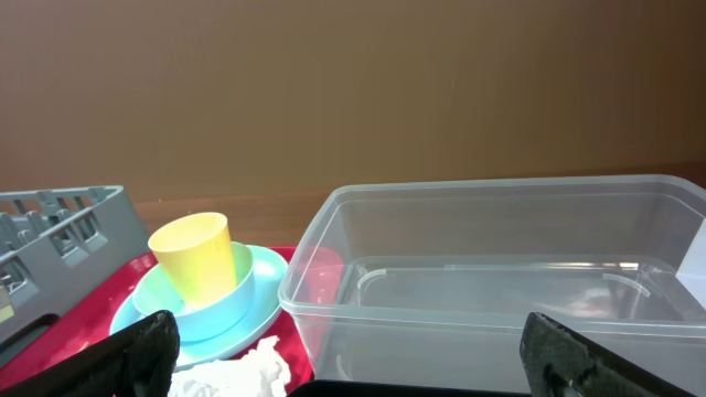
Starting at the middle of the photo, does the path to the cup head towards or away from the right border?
away from
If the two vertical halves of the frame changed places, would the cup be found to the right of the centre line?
yes
